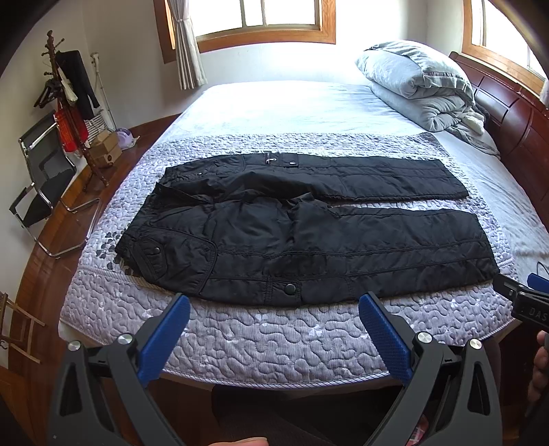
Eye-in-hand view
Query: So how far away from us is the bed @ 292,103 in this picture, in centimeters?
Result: I'd estimate 87.5 cm.
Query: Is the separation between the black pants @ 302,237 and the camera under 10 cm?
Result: no
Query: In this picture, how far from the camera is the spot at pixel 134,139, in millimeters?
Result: Depth: 2108 mm.
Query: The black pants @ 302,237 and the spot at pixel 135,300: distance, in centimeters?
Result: Looks like 31.1 cm.
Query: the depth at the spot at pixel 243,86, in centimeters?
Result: I'd say 116.4 cm.
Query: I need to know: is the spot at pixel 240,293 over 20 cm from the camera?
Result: yes
